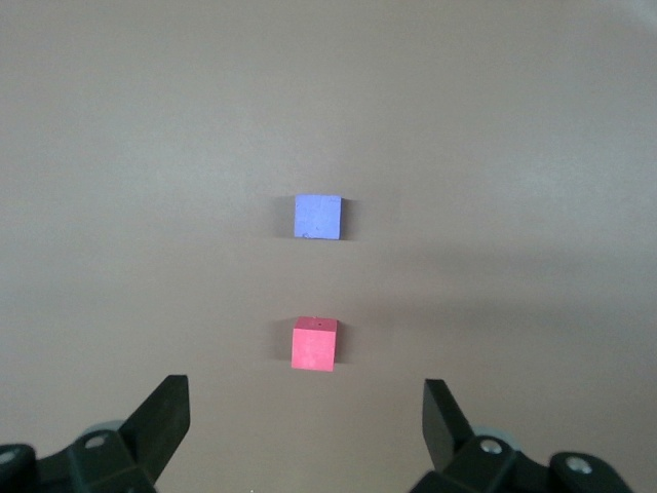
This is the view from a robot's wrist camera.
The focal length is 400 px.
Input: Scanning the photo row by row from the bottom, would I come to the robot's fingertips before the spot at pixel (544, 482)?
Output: no
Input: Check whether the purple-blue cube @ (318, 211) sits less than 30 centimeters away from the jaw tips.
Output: no
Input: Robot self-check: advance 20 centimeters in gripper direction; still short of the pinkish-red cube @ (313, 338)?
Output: yes
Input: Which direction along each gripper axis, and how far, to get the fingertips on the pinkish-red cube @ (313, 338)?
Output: left 1.6 centimeters; down 9.6 centimeters; forward 39.1 centimeters
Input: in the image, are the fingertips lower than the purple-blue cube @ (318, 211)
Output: yes
